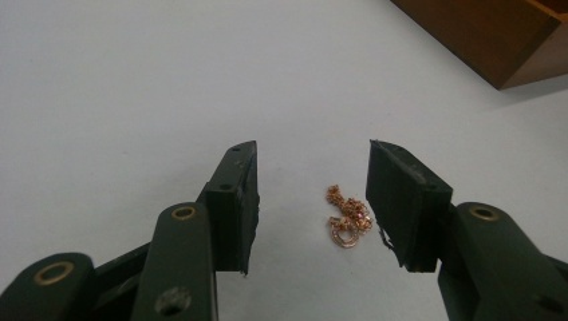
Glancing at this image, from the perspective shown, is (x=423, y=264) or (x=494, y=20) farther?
(x=494, y=20)

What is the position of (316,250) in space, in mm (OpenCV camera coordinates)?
(14, 37, 120)

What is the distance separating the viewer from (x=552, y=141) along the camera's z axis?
18.0 cm

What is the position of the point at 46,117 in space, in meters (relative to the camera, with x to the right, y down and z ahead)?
(-0.121, -0.022, 0.147)

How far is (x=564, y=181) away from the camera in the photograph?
160mm

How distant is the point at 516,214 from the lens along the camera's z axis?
143 mm

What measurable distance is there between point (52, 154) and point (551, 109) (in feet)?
0.993

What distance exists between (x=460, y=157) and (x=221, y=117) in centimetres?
13.5

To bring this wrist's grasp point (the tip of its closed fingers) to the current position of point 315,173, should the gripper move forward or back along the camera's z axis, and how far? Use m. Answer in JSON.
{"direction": "forward", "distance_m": 0.033}

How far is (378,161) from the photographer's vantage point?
0.097 m

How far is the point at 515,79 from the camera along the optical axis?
20.1 cm

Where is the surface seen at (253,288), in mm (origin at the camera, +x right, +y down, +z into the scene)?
(-11, 48, 109)

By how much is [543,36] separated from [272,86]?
166mm

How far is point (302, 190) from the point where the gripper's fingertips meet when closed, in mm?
28

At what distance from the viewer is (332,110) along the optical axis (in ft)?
0.571

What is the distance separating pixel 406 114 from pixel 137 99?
159mm

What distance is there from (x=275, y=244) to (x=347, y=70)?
13.6cm

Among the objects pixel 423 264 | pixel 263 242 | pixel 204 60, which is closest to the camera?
pixel 423 264

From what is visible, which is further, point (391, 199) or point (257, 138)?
point (257, 138)

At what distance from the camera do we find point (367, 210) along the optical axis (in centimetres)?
13.2

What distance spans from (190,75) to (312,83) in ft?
0.251

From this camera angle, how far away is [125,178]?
13.1 cm

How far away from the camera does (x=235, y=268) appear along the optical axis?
0.076m

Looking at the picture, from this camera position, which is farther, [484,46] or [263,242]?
[484,46]

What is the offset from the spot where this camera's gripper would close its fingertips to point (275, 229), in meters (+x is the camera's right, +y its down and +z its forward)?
(-0.014, 0.027, 0.012)

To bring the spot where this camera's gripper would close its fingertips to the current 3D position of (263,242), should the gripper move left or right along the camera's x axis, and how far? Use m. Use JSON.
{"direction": "left", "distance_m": 0.018}

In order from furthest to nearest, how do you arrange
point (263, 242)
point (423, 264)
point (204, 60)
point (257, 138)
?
1. point (204, 60)
2. point (257, 138)
3. point (263, 242)
4. point (423, 264)
